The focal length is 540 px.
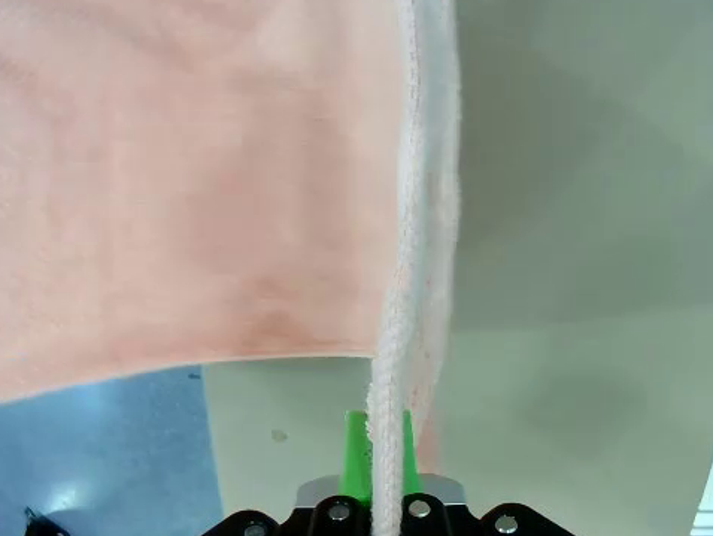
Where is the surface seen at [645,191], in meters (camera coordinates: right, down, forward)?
(0.262, -0.073, 0.444)

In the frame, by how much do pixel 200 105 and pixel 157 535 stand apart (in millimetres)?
2108

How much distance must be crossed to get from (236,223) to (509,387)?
0.319 metres

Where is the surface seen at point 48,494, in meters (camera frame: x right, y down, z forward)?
(-1.562, 1.105, 2.242)

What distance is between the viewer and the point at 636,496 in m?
0.493

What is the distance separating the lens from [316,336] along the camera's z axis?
1.828ft

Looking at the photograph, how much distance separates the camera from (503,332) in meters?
0.511

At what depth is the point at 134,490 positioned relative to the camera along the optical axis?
6.573ft

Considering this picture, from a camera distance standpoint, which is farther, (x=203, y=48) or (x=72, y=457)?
(x=72, y=457)

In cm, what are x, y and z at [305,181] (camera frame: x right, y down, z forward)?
(-5.1, -8.5, 52.8)

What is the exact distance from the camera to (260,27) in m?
0.509

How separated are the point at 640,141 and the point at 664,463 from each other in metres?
0.330

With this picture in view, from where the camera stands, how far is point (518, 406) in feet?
1.706

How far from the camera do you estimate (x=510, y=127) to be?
0.474m

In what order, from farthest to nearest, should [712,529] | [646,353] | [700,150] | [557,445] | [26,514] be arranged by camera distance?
1. [26,514]
2. [712,529]
3. [557,445]
4. [646,353]
5. [700,150]

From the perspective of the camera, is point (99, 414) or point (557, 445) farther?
point (99, 414)

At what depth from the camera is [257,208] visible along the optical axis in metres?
0.532

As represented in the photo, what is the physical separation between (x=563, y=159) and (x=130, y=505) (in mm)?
2251

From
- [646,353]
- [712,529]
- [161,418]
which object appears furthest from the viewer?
[161,418]

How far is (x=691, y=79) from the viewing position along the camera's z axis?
0.409m

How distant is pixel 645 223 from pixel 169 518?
2129mm

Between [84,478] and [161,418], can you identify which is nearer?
[161,418]

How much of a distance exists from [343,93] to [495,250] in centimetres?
20.8
